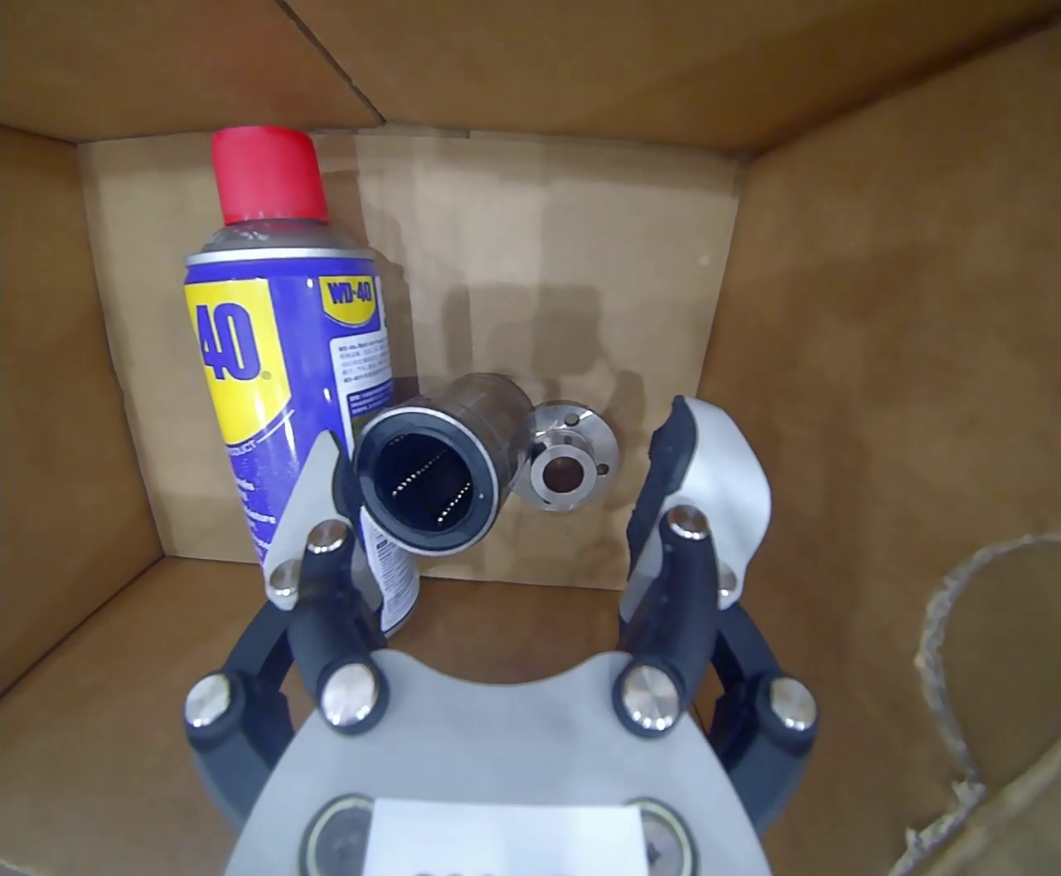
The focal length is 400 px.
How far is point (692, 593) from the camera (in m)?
0.070
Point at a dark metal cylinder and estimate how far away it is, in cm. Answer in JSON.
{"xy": [436, 466], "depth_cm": 13.5}
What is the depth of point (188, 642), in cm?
15.8
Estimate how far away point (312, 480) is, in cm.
10.1
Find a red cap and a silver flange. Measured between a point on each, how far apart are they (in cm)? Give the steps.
Red cap: pixel (267, 172), depth ≈ 11.9 cm
Silver flange: pixel (573, 460), depth ≈ 18.0 cm
Offset in the image plane ≈ 14.2 cm
Depth offset = 18.0 - 11.9 = 6.1 cm
Total distance = √(offset in the image plane² + depth offset²) = √(14.2² + 6.1²) = 15.5 cm
